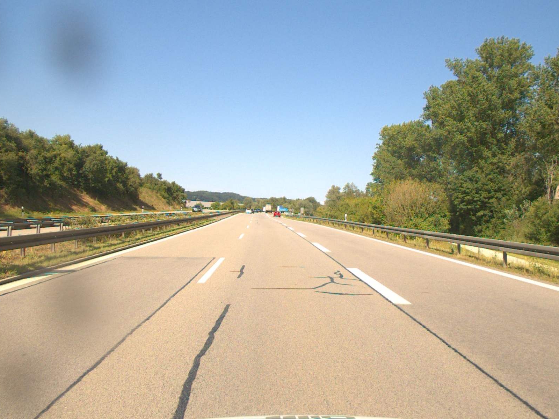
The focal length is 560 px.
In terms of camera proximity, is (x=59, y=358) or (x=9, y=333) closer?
(x=59, y=358)

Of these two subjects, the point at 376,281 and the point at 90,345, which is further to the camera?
the point at 376,281

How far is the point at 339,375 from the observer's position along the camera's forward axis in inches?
208

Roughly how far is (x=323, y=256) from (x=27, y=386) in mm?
14472

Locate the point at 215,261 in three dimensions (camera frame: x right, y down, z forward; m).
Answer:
(-1.89, 1.47, 16.66)

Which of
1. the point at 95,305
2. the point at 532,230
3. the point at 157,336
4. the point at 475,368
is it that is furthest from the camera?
the point at 532,230

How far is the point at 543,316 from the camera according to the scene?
8.54 meters

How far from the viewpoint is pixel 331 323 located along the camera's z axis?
766 centimetres

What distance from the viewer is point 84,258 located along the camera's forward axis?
16.4 m

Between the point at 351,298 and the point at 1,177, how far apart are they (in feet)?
182

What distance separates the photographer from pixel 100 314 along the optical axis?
26.7ft

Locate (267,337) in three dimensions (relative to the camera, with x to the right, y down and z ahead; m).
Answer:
(-0.15, 1.48, 6.84)

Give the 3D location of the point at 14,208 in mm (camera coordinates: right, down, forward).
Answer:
(-26615, -66, 56667)

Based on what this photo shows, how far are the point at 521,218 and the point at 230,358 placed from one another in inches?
3172

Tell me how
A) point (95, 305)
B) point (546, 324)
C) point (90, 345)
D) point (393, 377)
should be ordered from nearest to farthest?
point (393, 377) → point (90, 345) → point (546, 324) → point (95, 305)

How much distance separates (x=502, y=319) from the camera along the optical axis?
812 centimetres

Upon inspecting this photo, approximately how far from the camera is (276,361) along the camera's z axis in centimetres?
577

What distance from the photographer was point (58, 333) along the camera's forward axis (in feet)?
22.8

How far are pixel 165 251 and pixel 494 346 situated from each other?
1517 cm

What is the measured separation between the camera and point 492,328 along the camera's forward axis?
754 cm

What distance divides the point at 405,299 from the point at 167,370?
5.61m

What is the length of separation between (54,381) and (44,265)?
9.20 m
